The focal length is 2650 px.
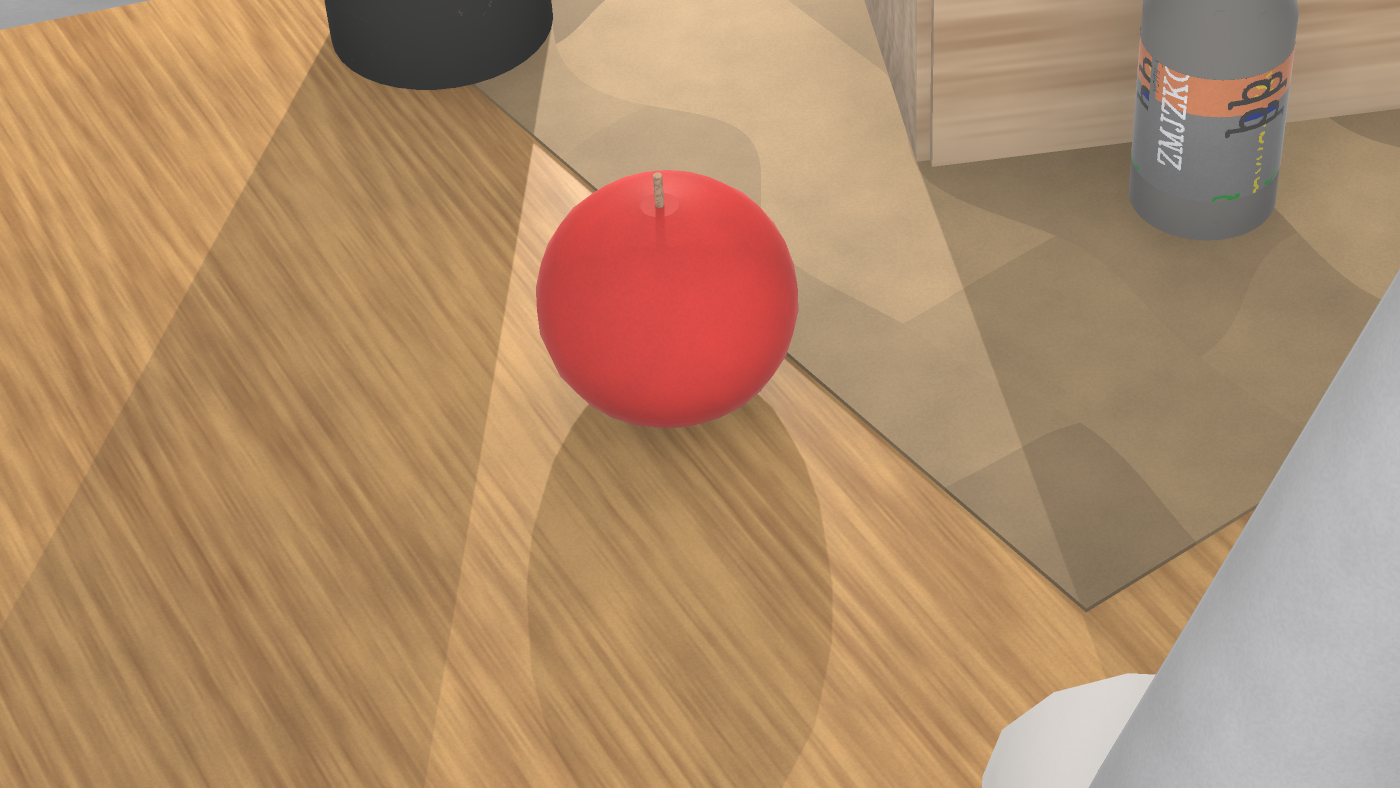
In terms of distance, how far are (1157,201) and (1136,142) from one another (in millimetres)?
19

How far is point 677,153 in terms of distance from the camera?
0.84 meters

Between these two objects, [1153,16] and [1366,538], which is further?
[1153,16]

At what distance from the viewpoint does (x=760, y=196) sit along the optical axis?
82.5cm

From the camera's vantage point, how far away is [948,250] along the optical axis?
2.628 feet

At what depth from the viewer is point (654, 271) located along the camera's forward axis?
70.6 cm

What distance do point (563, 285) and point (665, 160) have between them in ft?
0.44

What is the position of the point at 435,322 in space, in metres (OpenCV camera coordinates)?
(-0.079, -0.021, 0.791)

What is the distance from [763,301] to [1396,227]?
0.21 metres

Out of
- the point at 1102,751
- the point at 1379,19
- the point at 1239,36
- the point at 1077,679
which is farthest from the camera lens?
the point at 1379,19

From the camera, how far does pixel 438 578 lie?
71.3 cm

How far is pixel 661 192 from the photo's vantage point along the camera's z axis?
714 millimetres

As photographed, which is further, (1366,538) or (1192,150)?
(1192,150)

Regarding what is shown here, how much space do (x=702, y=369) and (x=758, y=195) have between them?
0.417 feet

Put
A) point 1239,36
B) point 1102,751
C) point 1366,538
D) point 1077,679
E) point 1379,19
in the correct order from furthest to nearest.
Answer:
1. point 1379,19
2. point 1239,36
3. point 1077,679
4. point 1102,751
5. point 1366,538

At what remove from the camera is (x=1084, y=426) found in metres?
0.74

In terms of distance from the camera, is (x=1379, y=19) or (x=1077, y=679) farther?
(x=1379, y=19)

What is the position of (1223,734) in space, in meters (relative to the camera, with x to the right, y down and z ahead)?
(0.087, 0.056, 0.439)

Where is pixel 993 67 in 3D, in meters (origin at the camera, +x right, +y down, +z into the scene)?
(0.090, -0.100, 0.809)

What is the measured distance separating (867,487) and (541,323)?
3.97 inches

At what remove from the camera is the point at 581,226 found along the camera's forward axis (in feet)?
2.37

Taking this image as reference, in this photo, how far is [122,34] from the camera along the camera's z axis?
0.91 metres

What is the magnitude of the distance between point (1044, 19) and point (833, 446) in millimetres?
155
